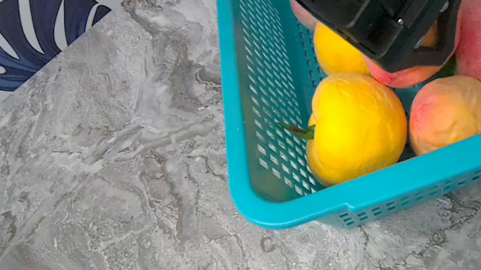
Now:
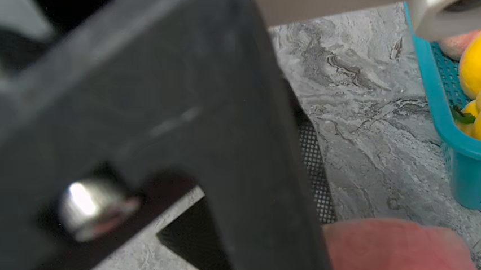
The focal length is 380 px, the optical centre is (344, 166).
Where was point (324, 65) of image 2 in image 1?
[192, 85]
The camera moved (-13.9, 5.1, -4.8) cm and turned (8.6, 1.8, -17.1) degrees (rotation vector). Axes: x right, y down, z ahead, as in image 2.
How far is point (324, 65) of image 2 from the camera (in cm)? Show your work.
Match in image 1: (192, 85)
Lens distortion: small, but non-square pixels can throw off triangulation
Depth ≈ 49.0 cm
